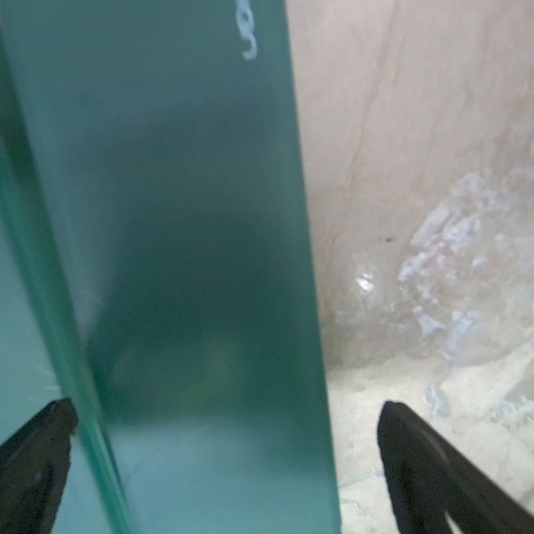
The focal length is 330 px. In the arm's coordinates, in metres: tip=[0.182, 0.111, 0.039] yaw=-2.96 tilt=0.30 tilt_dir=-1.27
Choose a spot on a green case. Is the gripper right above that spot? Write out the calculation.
Green case: pixel (145, 29)
Spot straight below the gripper: (229, 412)
Error right in the image ≈ -0.020 m
Error up in the image ≈ 0.097 m
Image right, in the arm's axes = (cos(yaw), sin(yaw)) = (cos(-2.96), sin(-2.96)) = (-0.984, -0.181)
Image up, in the arm's axes = (-sin(yaw), cos(yaw)) = (0.181, -0.984)
Move = error right · image right + error up · image up = -0.020 · (-0.984, -0.181) + 0.097 · (0.181, -0.984) = (0.037, -0.092) m
New position = tip + move = (0.182, 0.111) + (0.037, -0.092) = (0.219, 0.019) m
Distance to move = √(0.037² + (-0.092)²) = 0.099 m
Lined up (within 0.02 m)? 0.099 ≥ 0.02, so no
